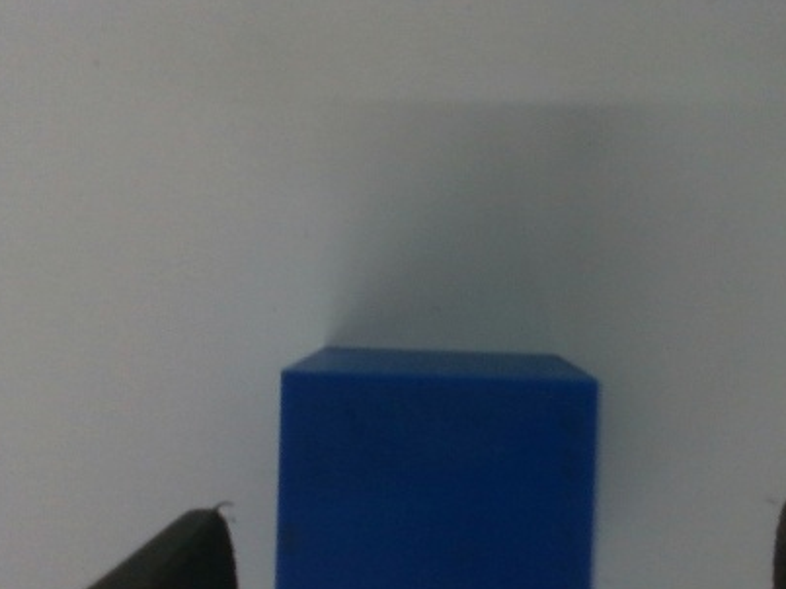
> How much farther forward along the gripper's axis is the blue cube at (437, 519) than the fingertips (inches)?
I'd say 1.0 in.
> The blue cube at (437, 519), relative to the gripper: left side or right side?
That's left.
